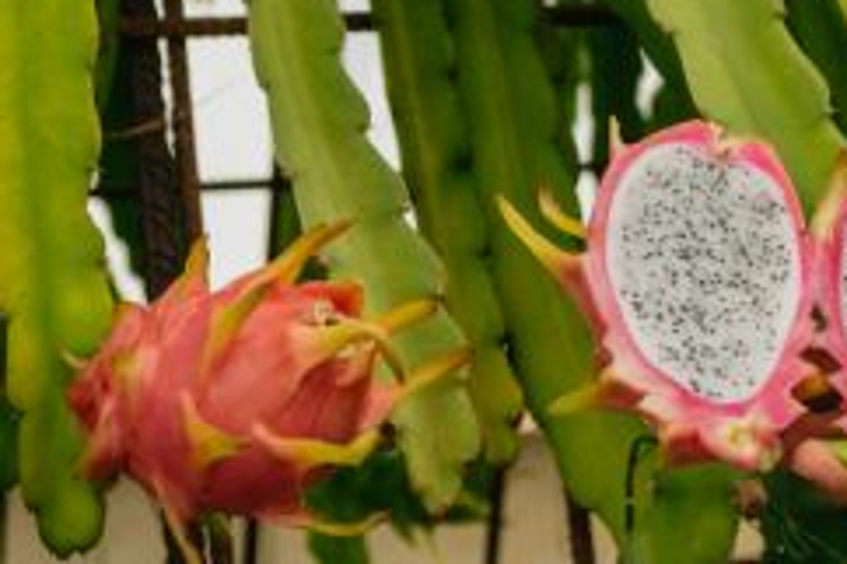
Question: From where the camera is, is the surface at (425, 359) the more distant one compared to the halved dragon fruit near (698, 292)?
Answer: yes

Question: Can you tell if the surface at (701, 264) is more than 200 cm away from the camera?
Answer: no

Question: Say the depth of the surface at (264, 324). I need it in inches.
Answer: 57.9 in

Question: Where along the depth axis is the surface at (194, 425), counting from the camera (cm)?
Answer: 146.7 cm

